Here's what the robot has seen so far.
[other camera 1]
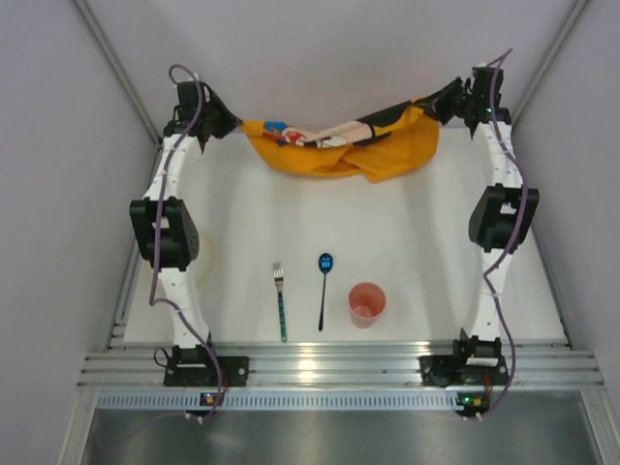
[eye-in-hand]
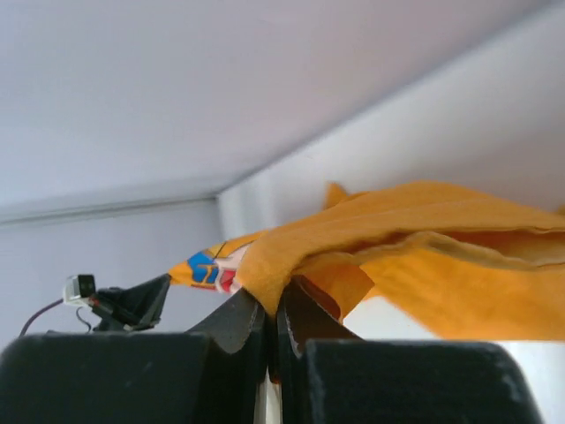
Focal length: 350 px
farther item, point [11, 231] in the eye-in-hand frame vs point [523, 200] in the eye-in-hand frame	Point [11, 231] in the eye-in-hand frame
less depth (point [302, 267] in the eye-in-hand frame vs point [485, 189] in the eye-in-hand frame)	Point [302, 267] in the eye-in-hand frame
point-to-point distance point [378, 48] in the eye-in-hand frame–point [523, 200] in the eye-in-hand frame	16 cm
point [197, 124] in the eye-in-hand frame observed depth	37 cm
